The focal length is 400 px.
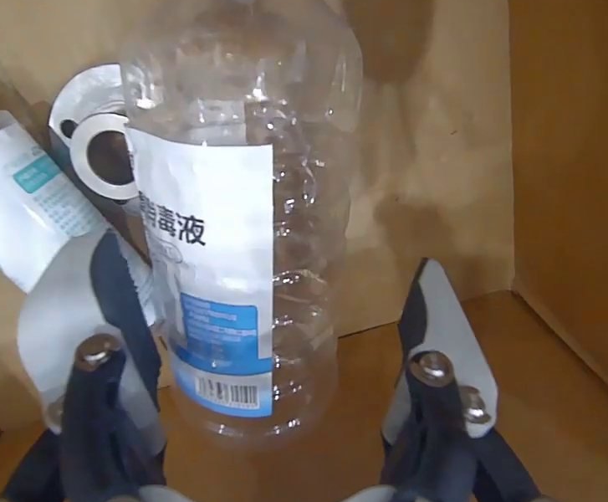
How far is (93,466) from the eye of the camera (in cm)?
6.5

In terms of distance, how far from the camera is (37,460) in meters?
0.07

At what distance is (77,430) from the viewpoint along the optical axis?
6.9 cm

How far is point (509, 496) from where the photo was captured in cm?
7.2

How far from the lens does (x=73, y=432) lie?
69 millimetres
